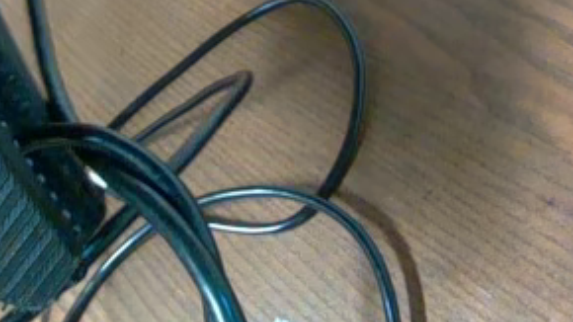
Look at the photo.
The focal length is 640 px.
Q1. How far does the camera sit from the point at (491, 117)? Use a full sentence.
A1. The camera is separated from the point at (491, 117) by 22.9 centimetres.

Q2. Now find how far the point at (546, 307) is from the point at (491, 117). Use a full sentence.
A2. A string stretched from the point at (491, 117) to the point at (546, 307) would measure 6.7 centimetres.

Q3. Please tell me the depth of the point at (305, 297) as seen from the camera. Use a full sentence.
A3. The point at (305, 297) appears at a camera distance of 23.0 centimetres.

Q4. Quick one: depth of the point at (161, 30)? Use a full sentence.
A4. Looking through the camera, the point at (161, 30) is about 31.3 centimetres away.

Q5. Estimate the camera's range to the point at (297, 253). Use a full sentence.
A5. The distance from the camera to the point at (297, 253) is 23.8 centimetres.

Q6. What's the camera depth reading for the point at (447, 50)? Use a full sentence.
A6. From the look of it, the point at (447, 50) is 24.6 centimetres from the camera.

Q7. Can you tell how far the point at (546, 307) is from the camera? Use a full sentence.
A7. Along the camera's viewing axis, the point at (546, 307) is 20.0 centimetres out.

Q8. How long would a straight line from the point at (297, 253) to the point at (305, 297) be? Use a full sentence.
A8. Taking depth into account, the point at (297, 253) and the point at (305, 297) are 1.7 centimetres apart.

